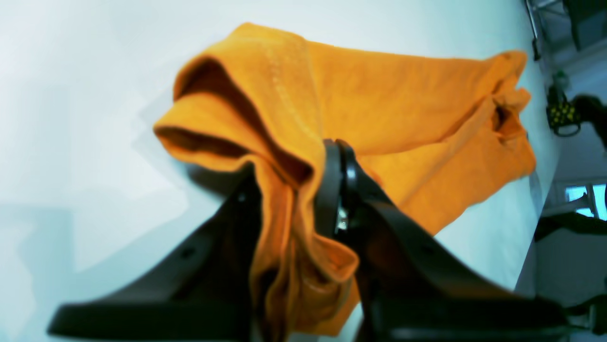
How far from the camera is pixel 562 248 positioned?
1070 mm

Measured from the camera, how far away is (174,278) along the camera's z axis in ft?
0.186

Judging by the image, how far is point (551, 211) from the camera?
1.135 metres

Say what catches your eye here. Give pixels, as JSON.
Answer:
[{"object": "T-shirt", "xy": [389, 95]}]

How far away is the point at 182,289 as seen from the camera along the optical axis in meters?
0.054

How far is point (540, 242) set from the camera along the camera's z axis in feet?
3.724

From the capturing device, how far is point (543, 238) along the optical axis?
44.63 inches

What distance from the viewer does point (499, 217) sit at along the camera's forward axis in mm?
373
